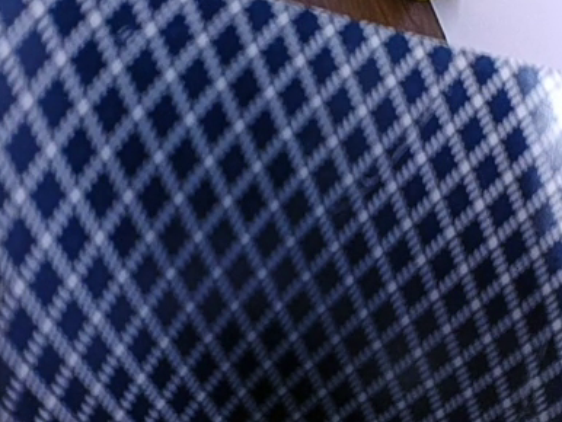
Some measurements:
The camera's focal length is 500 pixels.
Is the point at [354, 70] nearer than 2 cm to the camera or not? True or false? False
Between the point at [316, 96] and the point at [468, 31], which is at greater depth? Depth comparison of the point at [316, 96] and the point at [468, 31]: the farther is the point at [468, 31].
From this vantage point, how far off is the point at [489, 172]? Roughly is fine. The point at [489, 172] has a depth from the camera of 4 cm.
What's the distance between the point at [159, 105] and the point at [468, 31]? Roughly is fine. The 3D distance between the point at [159, 105] and the point at [468, 31] comes to 58 cm.
What's the depth of the point at [305, 114] in this frame? Roughly is fine. From the lens, the point at [305, 114] is about 4 cm away.
How far into the scene is the point at [159, 105], counting from the camera? Roughly is fine. From the viewpoint of this photo, the point at [159, 105] is 4 cm away.
is the point at [402, 131] closer than 2 cm to the camera
True or false? False
